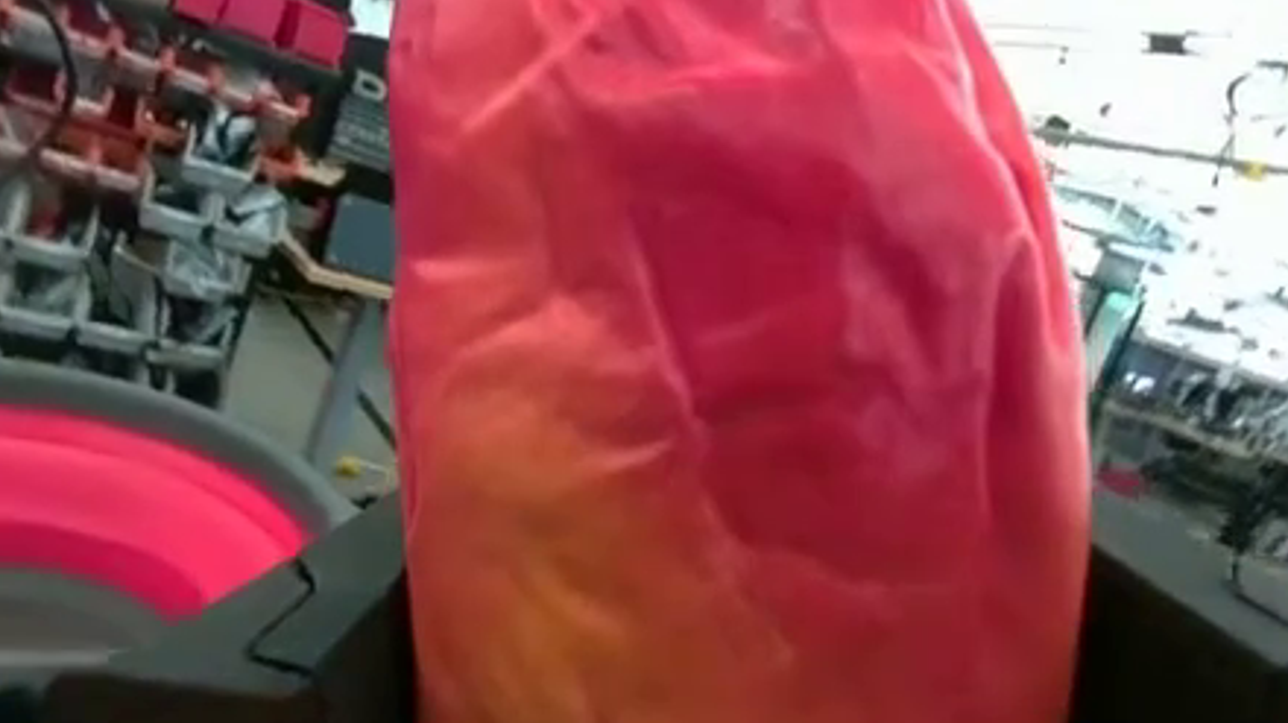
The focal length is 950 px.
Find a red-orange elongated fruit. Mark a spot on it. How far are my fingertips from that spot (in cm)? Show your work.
Where the fingertips would meet: at (719, 474), depth: about 10.9 cm
Red-orange elongated fruit: at (736, 338), depth: about 6.6 cm
Forward = object depth - fingertip depth = 6.6 - 10.9 = -4.3 cm
Right of the fingertips: about -0.3 cm
Down from the fingertips: about -1.7 cm
Total distance = sqrt(forward^2 + right^2 + down^2) = sqrt((-4.3)^2 + (-0.3)^2 + (-1.7)^2) = 4.6 cm
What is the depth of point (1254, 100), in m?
3.82
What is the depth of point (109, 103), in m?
2.12
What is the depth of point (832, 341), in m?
0.07
